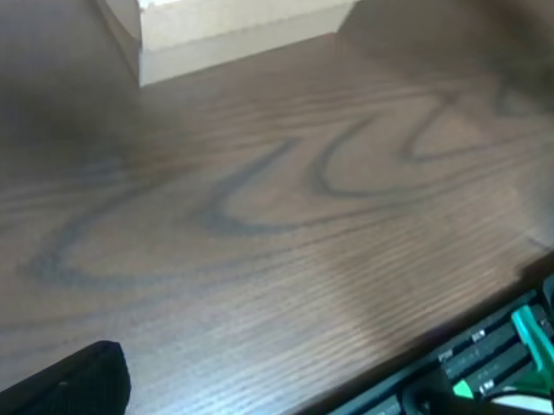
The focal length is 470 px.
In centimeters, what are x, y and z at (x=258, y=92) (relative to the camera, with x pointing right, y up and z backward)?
(-1.5, 9.9, -40.2)

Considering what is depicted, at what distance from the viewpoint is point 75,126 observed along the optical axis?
35.6 cm

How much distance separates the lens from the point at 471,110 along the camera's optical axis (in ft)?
1.518

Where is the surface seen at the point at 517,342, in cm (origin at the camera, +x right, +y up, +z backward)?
(21.2, -12.0, -38.7)

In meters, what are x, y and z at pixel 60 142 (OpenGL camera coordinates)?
(-0.152, 0.047, -0.351)

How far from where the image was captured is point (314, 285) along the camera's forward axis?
37.4cm

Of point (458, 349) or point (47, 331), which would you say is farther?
point (458, 349)

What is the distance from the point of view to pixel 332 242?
0.387m

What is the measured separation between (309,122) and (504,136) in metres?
0.220

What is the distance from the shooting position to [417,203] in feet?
1.371

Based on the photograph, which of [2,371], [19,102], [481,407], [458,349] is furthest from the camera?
[458,349]

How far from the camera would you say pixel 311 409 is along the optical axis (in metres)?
0.350

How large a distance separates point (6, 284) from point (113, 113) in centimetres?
13.7

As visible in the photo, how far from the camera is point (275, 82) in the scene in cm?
41.0

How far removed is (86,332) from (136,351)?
3.4cm

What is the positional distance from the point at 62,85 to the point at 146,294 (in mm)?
166

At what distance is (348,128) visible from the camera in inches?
16.46

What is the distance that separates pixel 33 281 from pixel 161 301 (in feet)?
0.265

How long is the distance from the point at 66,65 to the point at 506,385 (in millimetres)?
436

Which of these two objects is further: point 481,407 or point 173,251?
point 173,251

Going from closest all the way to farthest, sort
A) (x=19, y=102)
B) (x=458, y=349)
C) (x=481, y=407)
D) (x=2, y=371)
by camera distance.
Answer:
(x=481, y=407), (x=2, y=371), (x=19, y=102), (x=458, y=349)

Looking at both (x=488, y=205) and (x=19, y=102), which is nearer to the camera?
(x=19, y=102)

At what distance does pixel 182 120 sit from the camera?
1.241 feet
